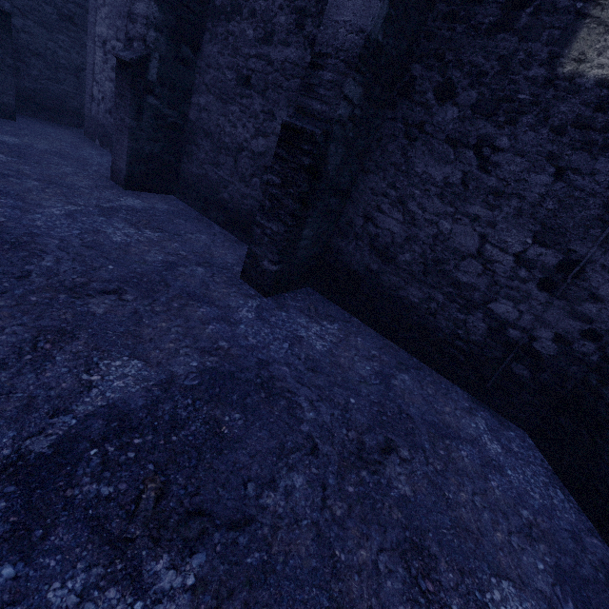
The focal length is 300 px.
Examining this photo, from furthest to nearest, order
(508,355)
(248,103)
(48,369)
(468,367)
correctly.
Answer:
(248,103) → (468,367) → (508,355) → (48,369)

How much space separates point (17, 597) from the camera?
135 cm

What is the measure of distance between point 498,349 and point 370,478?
2.62 meters

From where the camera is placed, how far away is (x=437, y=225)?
13.6ft

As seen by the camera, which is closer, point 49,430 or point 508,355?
point 49,430

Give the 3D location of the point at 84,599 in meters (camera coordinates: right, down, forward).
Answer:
(-1.02, 1.37, 1.42)

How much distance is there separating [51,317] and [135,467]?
1.73 meters

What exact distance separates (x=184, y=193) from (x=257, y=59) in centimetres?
313

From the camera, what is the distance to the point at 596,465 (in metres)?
3.14

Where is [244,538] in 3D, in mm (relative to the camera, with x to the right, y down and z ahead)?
(-368, 1422, 1854)

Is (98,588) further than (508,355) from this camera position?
No

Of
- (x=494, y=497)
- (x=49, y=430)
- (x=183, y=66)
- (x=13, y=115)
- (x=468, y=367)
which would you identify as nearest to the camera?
(x=49, y=430)

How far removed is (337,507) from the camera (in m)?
2.22

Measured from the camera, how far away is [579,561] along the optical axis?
2.58 metres

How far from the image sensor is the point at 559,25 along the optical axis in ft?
10.3

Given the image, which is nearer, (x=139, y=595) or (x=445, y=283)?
(x=139, y=595)

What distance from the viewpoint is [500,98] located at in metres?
3.52

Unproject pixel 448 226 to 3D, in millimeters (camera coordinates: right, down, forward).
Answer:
(1925, -1036, 4066)

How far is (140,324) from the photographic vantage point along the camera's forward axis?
3.11 metres

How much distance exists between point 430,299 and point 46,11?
11.9 m

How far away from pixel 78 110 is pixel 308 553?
42.1ft

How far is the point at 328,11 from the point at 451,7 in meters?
1.53

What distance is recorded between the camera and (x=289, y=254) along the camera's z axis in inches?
175
